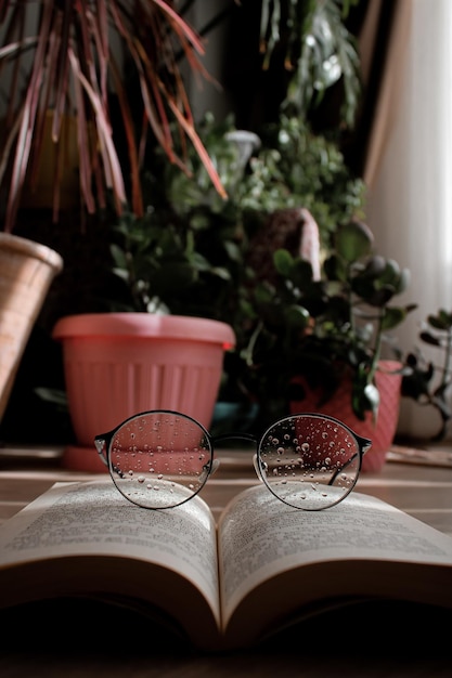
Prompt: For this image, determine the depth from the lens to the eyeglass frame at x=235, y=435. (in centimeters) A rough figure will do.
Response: About 55 cm.

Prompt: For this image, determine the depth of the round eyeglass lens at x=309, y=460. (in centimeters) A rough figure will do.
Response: About 52 cm.

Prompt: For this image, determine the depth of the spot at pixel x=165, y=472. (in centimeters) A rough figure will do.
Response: About 52 cm.

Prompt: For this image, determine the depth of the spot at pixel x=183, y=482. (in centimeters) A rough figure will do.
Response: About 53 cm.

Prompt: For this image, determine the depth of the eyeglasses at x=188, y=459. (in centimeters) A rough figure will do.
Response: About 52 cm.

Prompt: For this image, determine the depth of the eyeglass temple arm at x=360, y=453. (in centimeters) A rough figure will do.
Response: About 52 cm.

